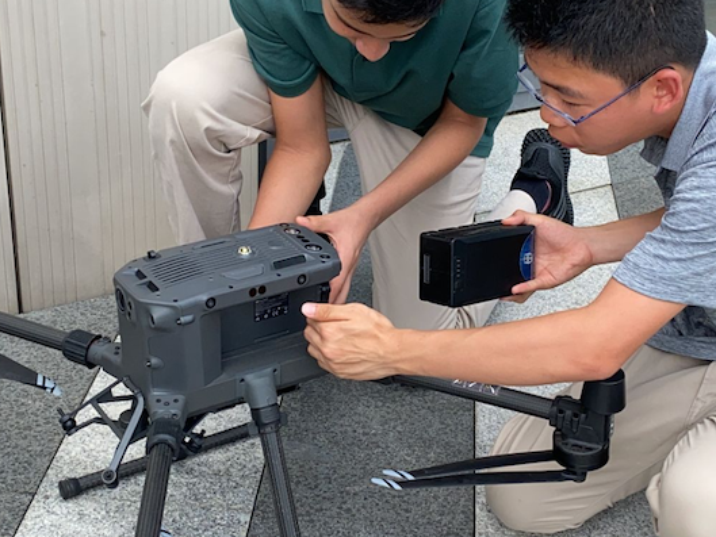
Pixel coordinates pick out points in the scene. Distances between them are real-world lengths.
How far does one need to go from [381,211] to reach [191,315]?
58cm

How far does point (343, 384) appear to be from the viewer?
86.2 inches

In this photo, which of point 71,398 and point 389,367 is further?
point 71,398

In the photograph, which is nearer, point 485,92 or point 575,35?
point 575,35

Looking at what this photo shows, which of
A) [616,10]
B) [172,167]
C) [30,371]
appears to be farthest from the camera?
[172,167]

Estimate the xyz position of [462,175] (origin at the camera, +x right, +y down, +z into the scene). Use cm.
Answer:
(19, -17, 218)

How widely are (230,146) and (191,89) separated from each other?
0.13 meters

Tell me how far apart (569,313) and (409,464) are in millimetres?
616

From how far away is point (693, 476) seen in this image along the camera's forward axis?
153cm

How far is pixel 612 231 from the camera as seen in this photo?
180cm

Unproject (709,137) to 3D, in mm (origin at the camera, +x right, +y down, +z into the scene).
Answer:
(418, -156, 1412)

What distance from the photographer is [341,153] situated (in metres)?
3.08

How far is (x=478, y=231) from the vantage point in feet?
5.25

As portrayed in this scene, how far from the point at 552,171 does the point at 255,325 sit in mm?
1035

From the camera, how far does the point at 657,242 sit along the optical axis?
4.66 feet

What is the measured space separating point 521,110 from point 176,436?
222 centimetres

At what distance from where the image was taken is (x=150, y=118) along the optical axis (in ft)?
6.71

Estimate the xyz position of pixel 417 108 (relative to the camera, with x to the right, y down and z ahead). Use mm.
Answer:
(102, -273, 2028)

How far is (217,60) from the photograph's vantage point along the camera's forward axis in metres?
2.02

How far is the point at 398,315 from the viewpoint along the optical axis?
7.51 ft

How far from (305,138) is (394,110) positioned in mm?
173

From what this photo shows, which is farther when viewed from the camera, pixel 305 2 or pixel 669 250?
pixel 305 2

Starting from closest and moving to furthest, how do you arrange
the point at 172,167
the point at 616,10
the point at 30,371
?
the point at 616,10, the point at 30,371, the point at 172,167
